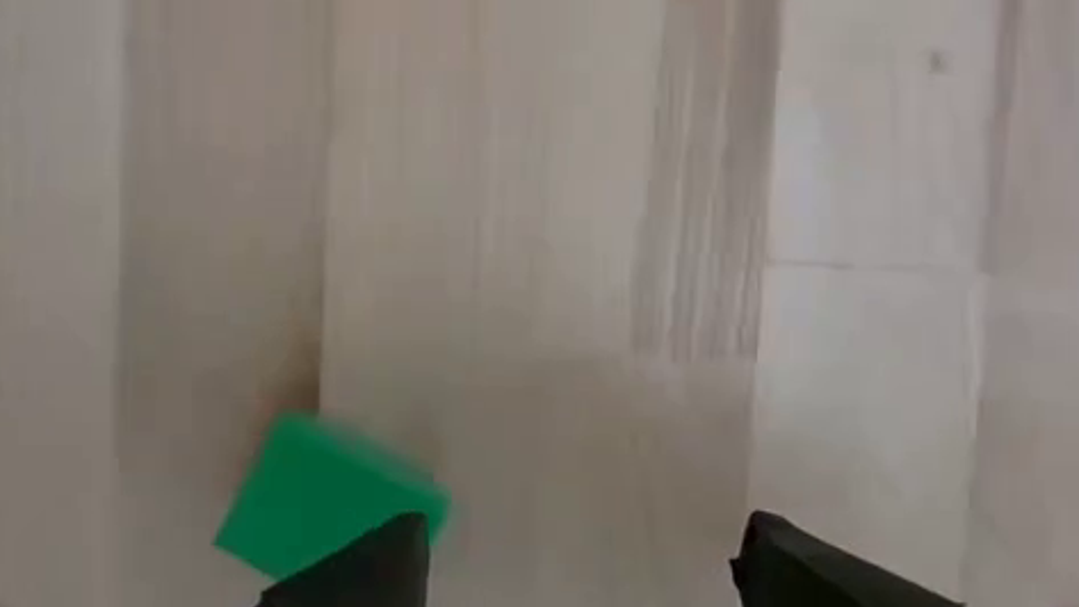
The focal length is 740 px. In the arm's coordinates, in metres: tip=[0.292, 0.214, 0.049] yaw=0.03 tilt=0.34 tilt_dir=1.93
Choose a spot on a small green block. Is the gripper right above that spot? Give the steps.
Small green block: at (320, 494)
Going straight down, the gripper lands at: (600, 490)
Gap right in the image ≈ -0.052 m
Gap up in the image ≈ 0.002 m
Image right, in the arm's axes = (cos(yaw), sin(yaw)) = (cos(0.03), sin(0.03)) = (1.000, 0.030)
Image up, in the arm's axes = (-sin(yaw), cos(yaw)) = (-0.030, 1.000)
Move = gap right × image right + gap up × image up = -0.052 × (1.000, 0.030) + 0.002 × (-0.030, 1.000) = (-0.052, 0.000) m
Target = tip + move = (0.292, 0.214) + (-0.052, 0.000) = (0.240, 0.214) m
Distance to move = √((-0.052)² + 0.000²) = 0.052 m
Lined up (within 0.02 m)? 0.052 ≥ 0.02, so no
